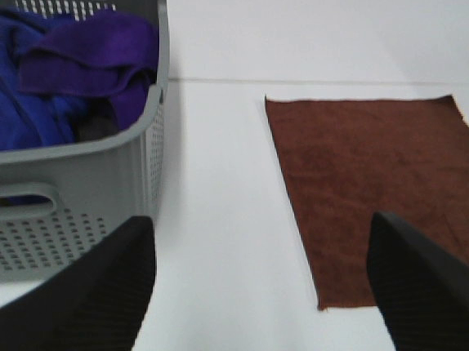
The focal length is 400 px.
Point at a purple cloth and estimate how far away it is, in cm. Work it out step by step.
Location: (100, 56)
Edge pixels: (78, 95), (110, 11)
Size in the image = sqrt((110 - 78)^2 + (95 - 11)^2) = 90 px
Actual size ≈ 10.9 cm
Depth = focal length * actual size / size in the image = 400 * 10.9 / 90 = 48.4 cm
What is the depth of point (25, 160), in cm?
25.1
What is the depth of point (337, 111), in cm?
64.2
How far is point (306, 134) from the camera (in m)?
0.595
